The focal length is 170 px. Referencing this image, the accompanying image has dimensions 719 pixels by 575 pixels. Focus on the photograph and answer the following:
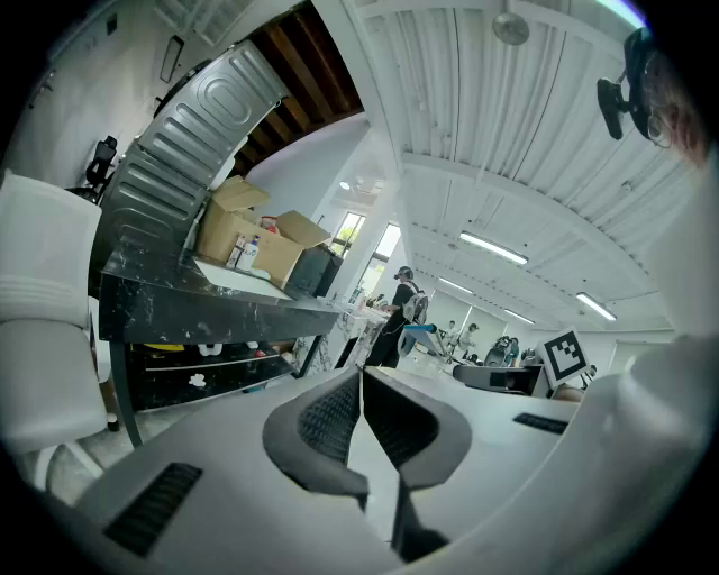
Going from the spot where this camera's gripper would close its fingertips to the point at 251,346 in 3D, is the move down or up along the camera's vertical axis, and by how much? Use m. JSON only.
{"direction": "down", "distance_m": 0.371}

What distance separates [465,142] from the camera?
136.6cm

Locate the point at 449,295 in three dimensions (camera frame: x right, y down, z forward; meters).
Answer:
(2.657, 0.289, 4.704)

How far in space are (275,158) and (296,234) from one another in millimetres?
1675

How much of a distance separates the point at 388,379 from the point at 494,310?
577.5 centimetres

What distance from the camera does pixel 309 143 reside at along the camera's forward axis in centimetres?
176.3

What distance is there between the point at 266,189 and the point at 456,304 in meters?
5.19

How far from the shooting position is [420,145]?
172.1 cm

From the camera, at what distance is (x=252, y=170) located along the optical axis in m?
2.12

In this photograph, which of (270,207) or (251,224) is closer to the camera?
(251,224)

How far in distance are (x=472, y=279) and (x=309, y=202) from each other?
4.85 m

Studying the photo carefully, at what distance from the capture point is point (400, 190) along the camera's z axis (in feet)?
7.64

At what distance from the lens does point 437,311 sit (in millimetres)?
4745

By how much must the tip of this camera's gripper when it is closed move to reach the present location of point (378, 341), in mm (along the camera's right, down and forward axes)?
(241, 729, 2199)

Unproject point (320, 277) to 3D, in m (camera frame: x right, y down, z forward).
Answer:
(-0.511, -0.107, 2.163)

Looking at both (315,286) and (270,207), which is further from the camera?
(315,286)

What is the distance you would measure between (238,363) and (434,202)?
3.36 metres

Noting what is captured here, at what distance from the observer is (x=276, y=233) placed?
1044 millimetres

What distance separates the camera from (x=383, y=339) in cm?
226.1

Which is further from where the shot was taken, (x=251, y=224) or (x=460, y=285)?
(x=460, y=285)

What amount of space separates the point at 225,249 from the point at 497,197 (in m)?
2.96

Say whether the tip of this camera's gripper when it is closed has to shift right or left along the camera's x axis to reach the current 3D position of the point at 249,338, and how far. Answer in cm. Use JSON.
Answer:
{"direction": "left", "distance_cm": 39.4}

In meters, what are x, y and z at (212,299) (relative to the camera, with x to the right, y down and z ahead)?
(-0.385, 0.034, 0.363)

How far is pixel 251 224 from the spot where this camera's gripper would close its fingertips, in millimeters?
1003

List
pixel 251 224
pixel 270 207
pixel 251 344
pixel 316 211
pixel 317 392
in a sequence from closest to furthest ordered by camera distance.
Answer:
pixel 317 392 < pixel 251 224 < pixel 251 344 < pixel 316 211 < pixel 270 207

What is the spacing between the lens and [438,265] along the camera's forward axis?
4885 millimetres

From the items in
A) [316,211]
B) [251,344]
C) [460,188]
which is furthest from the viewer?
[460,188]
